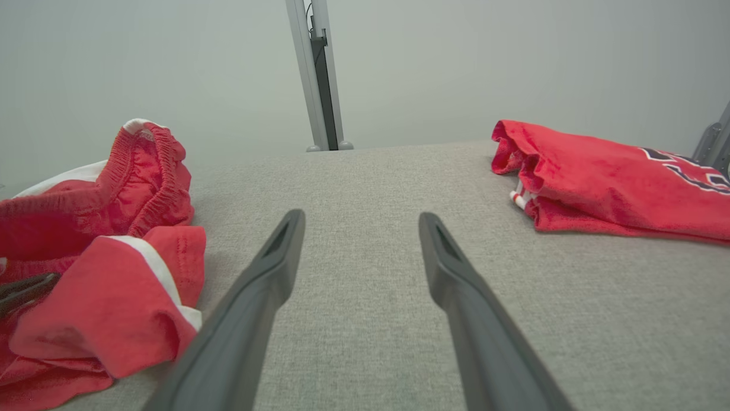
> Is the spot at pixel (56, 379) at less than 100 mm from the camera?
No.
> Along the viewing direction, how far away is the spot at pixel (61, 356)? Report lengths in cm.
~14.8 cm.
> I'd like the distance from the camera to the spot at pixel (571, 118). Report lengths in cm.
~72.0 cm.
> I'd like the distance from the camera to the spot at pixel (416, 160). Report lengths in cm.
~36.9 cm.
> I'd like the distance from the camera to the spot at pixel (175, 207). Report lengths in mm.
~236 mm.
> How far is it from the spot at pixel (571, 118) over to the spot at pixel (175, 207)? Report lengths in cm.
~85.8 cm.
